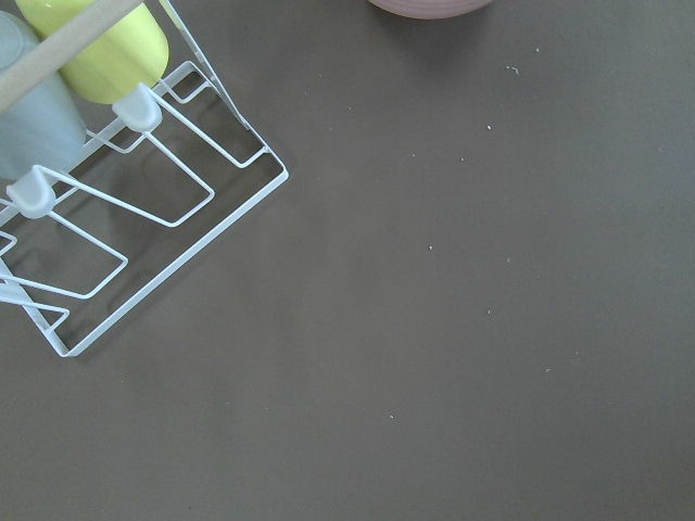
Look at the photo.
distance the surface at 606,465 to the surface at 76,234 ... 44.7 centimetres.
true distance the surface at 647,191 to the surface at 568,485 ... 23.1 centimetres.
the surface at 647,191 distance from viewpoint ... 39.4 centimetres.
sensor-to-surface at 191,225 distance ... 41.1 centimetres.
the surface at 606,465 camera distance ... 36.4 centimetres.
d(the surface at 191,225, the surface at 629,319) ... 34.8 centimetres.
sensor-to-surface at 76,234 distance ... 41.5 centimetres.
